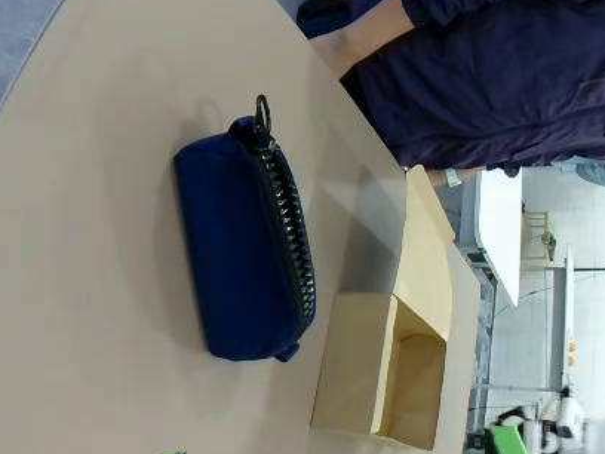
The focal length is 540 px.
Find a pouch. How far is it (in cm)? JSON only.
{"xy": [243, 248], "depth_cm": 46.1}
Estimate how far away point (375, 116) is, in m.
0.880
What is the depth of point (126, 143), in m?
0.414
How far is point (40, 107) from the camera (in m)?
0.340
